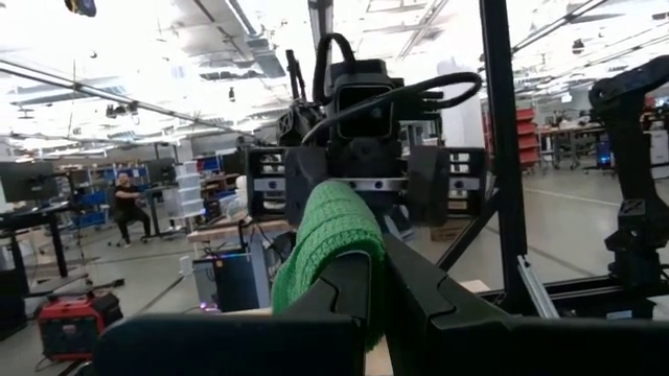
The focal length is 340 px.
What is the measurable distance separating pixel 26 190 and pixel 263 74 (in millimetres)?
3229

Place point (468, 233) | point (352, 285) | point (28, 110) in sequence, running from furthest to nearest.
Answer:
point (28, 110), point (468, 233), point (352, 285)

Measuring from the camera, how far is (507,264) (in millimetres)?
620

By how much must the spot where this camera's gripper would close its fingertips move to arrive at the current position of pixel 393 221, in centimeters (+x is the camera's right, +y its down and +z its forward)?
(3.3, 0.5, 15.0)

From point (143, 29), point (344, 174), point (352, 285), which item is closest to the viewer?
point (352, 285)

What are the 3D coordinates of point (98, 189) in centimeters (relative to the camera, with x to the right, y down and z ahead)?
(-333.7, -1.9, 470.3)

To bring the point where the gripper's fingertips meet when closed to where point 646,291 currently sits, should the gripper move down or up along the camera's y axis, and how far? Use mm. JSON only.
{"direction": "down", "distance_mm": 166}

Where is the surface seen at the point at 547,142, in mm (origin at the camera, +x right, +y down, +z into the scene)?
(3498, -805, 5578)

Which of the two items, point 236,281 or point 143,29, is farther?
point 143,29

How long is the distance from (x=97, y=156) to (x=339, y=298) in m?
5.943

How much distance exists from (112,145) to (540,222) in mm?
5753

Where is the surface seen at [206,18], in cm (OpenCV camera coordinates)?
(-156.3, -207.5, 403.1)

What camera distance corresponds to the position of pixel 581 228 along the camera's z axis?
11.228 feet

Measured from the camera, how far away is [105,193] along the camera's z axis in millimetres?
4733

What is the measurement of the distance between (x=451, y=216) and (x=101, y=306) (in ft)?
8.772

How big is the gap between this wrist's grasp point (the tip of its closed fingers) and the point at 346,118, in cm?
17.0

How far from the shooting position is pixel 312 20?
3163 mm

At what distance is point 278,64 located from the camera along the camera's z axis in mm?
4919

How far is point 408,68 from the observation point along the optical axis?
16.699 ft

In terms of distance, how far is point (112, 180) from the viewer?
4.823 meters

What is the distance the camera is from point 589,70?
5.023 meters

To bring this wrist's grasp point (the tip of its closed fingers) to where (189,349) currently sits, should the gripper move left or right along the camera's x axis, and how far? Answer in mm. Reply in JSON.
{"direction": "left", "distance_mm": 25}

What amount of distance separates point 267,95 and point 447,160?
5449mm

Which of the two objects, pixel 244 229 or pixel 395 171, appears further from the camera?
pixel 244 229

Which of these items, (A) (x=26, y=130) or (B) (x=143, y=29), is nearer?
(B) (x=143, y=29)

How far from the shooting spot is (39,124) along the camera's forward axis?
14.630 feet

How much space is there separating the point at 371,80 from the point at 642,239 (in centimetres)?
65.8
